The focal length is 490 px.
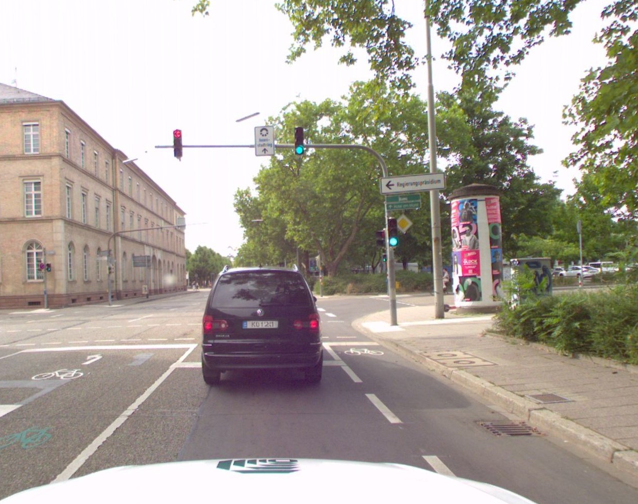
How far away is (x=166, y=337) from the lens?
41.5ft

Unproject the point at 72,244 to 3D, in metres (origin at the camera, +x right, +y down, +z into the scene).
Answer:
(-17.53, -0.56, 32.89)

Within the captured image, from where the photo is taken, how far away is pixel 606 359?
766 centimetres

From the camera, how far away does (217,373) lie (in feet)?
22.2

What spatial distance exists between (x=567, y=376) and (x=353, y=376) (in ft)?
9.29

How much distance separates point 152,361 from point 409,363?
4711 millimetres

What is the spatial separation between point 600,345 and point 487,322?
21.0ft

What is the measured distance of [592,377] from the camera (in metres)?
6.74

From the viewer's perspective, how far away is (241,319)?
21.3 ft

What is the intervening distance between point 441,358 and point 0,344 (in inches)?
444

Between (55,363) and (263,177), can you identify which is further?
(263,177)

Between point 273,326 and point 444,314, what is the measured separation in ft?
37.5

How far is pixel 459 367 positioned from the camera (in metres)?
7.97

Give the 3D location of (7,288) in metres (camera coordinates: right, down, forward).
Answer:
(-20.68, 2.34, 30.03)

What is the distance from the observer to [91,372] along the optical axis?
782 cm

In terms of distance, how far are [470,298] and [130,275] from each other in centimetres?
3775

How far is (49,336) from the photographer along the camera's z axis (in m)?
13.9

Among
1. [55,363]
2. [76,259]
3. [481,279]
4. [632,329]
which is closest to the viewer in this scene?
[632,329]

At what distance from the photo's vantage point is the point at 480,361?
8380mm

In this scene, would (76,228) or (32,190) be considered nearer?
(32,190)

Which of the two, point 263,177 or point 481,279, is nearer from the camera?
point 481,279

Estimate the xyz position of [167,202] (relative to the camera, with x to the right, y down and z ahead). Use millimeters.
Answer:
(-21909, -6965, 68408)

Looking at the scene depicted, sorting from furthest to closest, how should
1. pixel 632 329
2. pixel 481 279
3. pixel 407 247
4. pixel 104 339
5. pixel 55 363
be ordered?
pixel 407 247
pixel 481 279
pixel 104 339
pixel 55 363
pixel 632 329
